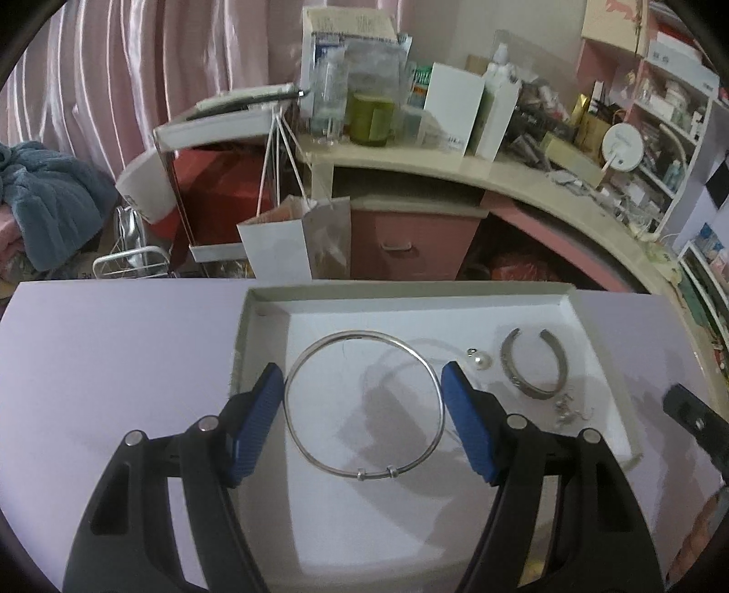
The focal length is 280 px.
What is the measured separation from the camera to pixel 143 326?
178 mm

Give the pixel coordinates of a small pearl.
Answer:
(481, 361)

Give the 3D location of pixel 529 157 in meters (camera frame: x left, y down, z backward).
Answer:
(-0.440, -0.374, -0.580)

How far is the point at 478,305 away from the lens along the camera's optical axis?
8.83 inches

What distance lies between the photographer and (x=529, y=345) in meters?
0.21

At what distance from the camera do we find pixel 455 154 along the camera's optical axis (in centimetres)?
51.6

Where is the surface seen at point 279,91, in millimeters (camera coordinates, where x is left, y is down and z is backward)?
(204, -497, -519)

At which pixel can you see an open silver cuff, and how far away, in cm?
[533, 363], 19.6 cm

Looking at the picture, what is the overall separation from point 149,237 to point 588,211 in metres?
1.02

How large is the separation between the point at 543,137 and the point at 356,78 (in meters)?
0.61

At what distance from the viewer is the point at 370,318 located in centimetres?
20.8

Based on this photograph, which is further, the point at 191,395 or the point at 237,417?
the point at 191,395

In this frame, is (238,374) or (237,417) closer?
(237,417)

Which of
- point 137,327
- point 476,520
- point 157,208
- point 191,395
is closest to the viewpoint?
point 476,520

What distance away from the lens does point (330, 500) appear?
0.13 m

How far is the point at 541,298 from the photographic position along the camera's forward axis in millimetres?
233

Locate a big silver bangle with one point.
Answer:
(363, 406)

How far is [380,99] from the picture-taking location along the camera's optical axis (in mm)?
402

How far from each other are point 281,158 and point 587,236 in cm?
68.5

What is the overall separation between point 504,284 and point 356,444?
172 millimetres

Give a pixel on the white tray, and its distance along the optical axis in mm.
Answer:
(492, 290), 219 mm
